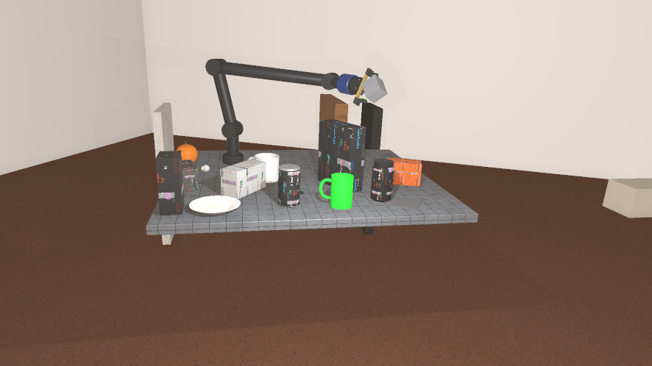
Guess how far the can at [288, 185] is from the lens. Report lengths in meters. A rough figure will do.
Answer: roughly 1.3 m
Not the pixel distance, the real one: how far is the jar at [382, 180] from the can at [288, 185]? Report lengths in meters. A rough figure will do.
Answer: roughly 0.3 m
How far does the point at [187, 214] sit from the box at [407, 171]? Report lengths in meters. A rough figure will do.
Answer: roughly 0.8 m
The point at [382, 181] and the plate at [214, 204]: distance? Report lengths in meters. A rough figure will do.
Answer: roughly 0.5 m
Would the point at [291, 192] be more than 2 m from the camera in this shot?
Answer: nope
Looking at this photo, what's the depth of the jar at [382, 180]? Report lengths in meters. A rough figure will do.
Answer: roughly 1.4 m
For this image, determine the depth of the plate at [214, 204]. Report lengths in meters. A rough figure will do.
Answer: roughly 1.3 m
